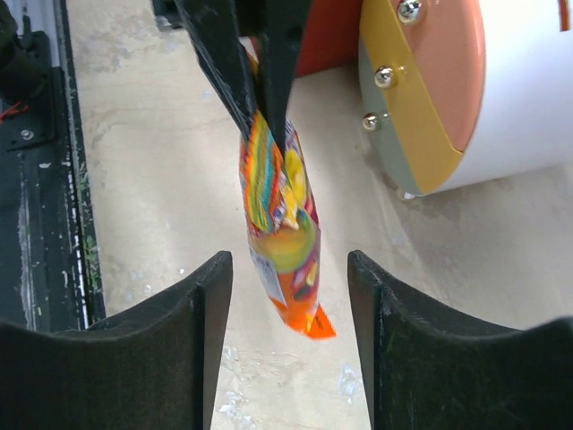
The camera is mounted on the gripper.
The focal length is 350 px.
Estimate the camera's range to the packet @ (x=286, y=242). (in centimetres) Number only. 16.9
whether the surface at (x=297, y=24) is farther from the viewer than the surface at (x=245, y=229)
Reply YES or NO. NO.
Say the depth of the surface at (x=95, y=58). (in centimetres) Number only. 53.0
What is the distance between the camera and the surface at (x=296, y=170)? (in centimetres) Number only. 18.3
